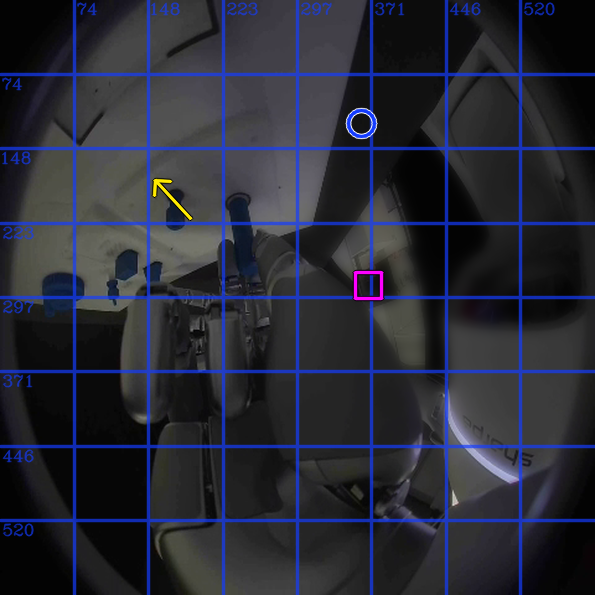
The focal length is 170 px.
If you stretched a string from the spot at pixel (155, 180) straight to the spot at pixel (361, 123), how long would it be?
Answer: Measured in 3D, the distance from the spot at pixel (155, 180) to the spot at pixel (361, 123) is 0.146 m.
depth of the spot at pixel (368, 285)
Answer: From where the picture was taken, the spot at pixel (368, 285) is about 1.705 m away.
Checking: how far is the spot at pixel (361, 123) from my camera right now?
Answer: The spot at pixel (361, 123) is at a depth of 0.093 m.
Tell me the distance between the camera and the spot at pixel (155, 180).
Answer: From the viewpoint of this photo, the spot at pixel (155, 180) is 0.073 m away.
